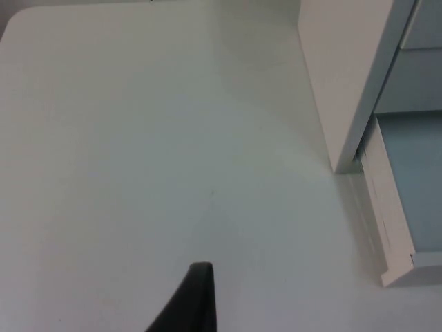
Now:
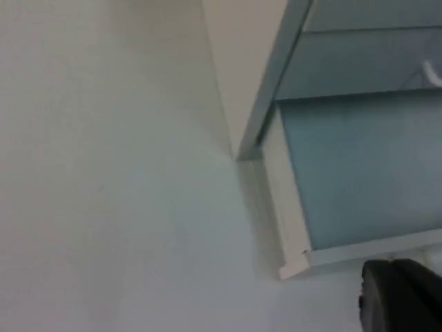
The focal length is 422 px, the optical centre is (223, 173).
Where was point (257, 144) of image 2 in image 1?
[355, 158]
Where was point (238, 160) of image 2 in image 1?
[337, 173]
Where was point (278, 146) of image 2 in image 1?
[378, 158]
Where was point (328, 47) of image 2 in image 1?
[426, 62]
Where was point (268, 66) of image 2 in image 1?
[368, 82]
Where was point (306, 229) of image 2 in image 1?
[408, 233]
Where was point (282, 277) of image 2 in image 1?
[384, 283]
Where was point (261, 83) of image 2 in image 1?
[361, 98]
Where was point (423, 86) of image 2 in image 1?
out of view
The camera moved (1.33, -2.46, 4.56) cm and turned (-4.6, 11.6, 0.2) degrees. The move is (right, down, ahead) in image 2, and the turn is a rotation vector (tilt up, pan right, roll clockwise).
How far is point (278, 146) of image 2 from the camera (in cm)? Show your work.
Same point in image 1: (378, 158)
Lens distortion: small
With the camera's turn undone = (378, 158) rotated by (4.6, -11.6, -0.2) degrees = (287, 125)
Shift in y = 125 - 146 = -21 px
Pixels from centre = 125 - 173 = -48 px
Depth = (focal length * move down - pixels from centre * move ahead) / shift = (422 * (-2.46) - (-48) * 4.56) / (-21) = (-1038.12 - (-218.88)) / (-21) = -819.24 / (-21) = 39.0 cm
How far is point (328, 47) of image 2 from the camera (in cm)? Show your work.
Same point in image 1: (426, 62)
Lens distortion: small
With the camera's turn undone = (426, 62) rotated by (4.6, -11.6, -0.2) degrees = (332, 34)
Shift in y = 34 - 47 = -13 px
Pixels from centre = 34 - 173 = -139 px
Depth = (focal length * move down - pixels from centre * move ahead) / shift = (422 * (-2.46) - (-139) * 4.56) / (-13) = (-1038.12 - (-633.84)) / (-13) = -404.28 / (-13) = 31.1 cm
